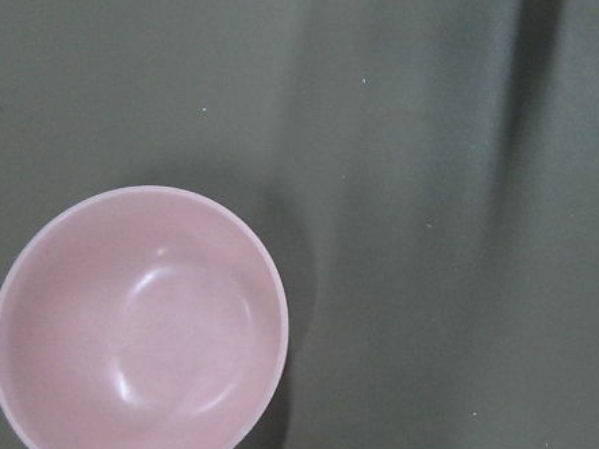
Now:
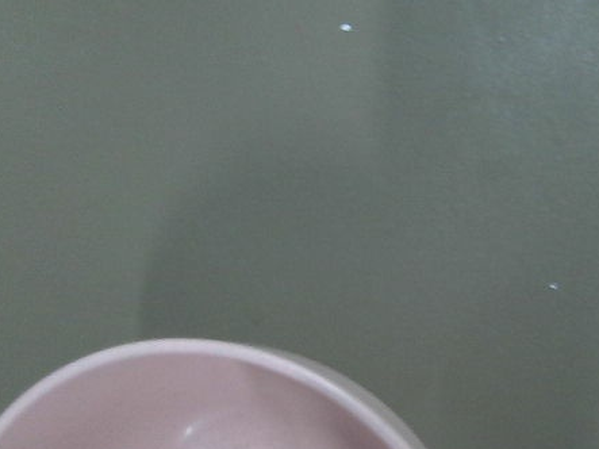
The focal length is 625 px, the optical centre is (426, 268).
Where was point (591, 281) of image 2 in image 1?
[219, 107]
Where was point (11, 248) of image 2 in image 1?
out of view
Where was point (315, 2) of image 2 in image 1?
out of view
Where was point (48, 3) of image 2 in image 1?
out of view
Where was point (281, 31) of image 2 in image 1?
out of view
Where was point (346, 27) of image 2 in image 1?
out of view
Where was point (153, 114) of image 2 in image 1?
out of view
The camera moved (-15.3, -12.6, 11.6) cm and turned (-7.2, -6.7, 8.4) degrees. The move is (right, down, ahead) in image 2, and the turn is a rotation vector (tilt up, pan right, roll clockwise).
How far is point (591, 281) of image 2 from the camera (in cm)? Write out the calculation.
Same point in image 1: (219, 107)
Lens distortion: small
Without the rotation = (219, 107) rotated by (7.2, 6.7, -8.4) degrees = (264, 55)
Disparity in x = 264 − 591 = -327 px
Pixels from centre = 264 − 426 = -162 px
Depth = (focal length × move right − pixels from centre × move ahead) / disparity = (625 × (-15.3) − (-162) × 11.6) / (-327) = (-9562.5 − (-1879.2)) / (-327) = -7683.3 / (-327) = 23.5 cm
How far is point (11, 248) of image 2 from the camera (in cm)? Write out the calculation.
Same point in image 1: out of view, so can't triangulate
Estimated depth ≈ 27.3 cm
